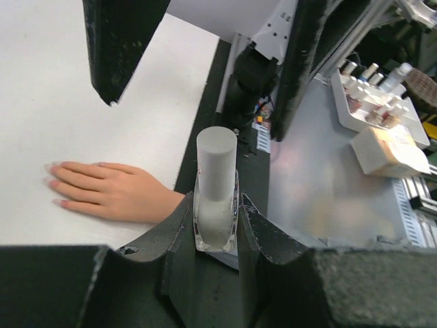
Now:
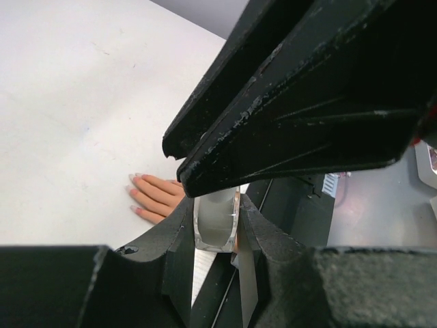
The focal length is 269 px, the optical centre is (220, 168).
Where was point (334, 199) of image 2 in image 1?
[269, 154]
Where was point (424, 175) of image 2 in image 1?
[343, 119]
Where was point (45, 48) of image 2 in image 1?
out of view
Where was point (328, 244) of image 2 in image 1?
[271, 198]
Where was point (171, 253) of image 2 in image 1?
on the gripper
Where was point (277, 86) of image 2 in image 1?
moved
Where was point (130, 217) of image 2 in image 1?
[55, 212]
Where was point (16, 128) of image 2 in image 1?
out of view
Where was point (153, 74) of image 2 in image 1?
[53, 45]
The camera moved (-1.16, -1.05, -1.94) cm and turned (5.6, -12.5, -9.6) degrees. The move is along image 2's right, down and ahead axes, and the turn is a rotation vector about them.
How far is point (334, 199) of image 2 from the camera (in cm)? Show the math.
Same point in image 1: (269, 154)
Lens distortion: small
Corrected for the turn = (269, 154) rotated by (-5.6, 12.5, 9.6) degrees = (333, 194)
Parallax in y = 194 − 199 = -5 px, too small to triangulate
Depth by eye ≈ 53.1 cm
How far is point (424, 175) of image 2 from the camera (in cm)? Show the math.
Same point in image 1: (343, 119)
Lens distortion: small
Corrected for the turn = (343, 119) rotated by (-5.6, 12.5, 9.6) degrees = (427, 170)
Parallax in y = 170 − 175 = -5 px, too small to triangulate
Depth by eye ≈ 63.2 cm
